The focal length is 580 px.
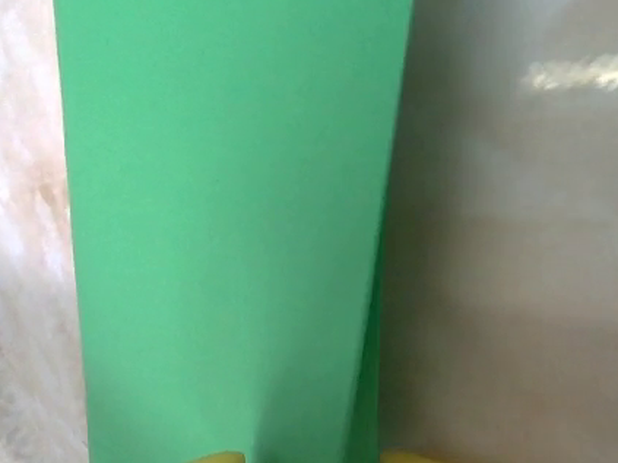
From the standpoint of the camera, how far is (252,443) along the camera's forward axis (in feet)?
0.330

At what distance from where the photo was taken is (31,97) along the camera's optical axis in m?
0.162

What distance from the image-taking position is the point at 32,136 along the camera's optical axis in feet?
0.553

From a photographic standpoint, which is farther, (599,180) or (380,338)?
(380,338)

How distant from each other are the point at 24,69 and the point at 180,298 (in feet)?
0.308

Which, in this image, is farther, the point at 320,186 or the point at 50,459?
the point at 50,459

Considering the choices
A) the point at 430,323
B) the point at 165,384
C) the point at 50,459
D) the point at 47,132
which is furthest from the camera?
the point at 50,459

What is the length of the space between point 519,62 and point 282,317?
49 mm

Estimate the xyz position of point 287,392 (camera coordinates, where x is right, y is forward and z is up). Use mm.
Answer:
(-4, 92, -26)

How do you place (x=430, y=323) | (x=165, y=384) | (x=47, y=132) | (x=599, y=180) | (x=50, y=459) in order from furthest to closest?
(x=50, y=459), (x=47, y=132), (x=165, y=384), (x=430, y=323), (x=599, y=180)

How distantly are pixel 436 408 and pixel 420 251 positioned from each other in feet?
0.086

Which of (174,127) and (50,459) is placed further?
(50,459)

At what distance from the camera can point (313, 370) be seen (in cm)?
8.7

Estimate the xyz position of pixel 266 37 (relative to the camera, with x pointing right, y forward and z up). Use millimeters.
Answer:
(-6, 81, 27)

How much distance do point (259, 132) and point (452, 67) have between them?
0.029 metres

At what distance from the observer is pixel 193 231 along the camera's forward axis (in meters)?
0.101

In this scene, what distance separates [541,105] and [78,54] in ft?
0.296

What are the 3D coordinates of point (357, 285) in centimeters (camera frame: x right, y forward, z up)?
(0.7, 7.8, -0.7)

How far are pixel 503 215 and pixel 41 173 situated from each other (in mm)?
143

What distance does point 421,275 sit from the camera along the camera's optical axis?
0.282 ft

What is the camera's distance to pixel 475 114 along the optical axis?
7.4 cm

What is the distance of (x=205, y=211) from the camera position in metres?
0.098

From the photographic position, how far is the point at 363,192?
75mm
